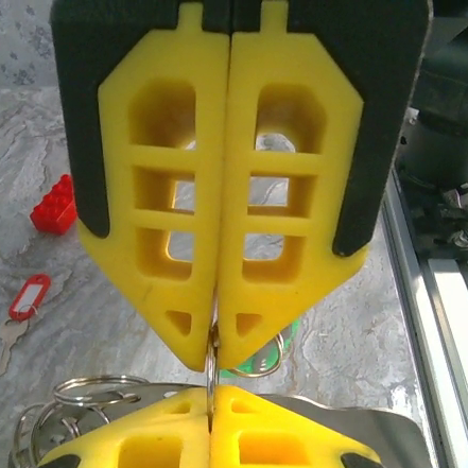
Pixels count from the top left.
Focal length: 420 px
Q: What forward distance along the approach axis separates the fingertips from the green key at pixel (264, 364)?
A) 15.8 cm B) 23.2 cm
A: A
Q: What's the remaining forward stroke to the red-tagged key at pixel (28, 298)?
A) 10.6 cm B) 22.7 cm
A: B
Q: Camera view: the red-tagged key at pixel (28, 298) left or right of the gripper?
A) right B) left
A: B
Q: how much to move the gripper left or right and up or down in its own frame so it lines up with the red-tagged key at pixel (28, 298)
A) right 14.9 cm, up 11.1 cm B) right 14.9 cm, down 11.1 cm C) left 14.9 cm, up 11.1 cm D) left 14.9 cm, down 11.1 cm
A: D
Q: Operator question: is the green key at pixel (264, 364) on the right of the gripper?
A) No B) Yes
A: B
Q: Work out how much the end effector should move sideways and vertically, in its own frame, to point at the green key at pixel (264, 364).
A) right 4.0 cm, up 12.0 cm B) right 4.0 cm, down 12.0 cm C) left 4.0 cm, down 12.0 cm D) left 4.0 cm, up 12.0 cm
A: B
